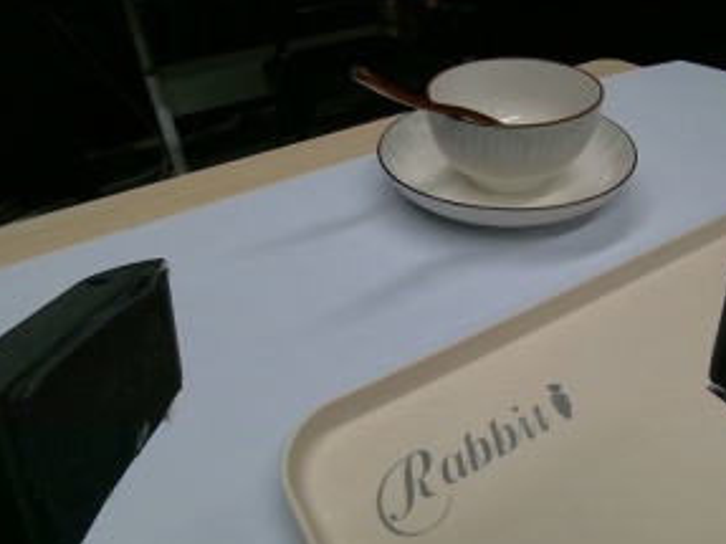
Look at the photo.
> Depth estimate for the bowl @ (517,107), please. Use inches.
15.7
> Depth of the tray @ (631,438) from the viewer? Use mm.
225
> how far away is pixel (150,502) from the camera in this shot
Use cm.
22.9
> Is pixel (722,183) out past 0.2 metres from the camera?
Yep
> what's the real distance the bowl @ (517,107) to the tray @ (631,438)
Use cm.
26.0
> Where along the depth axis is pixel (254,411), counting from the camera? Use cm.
26.1
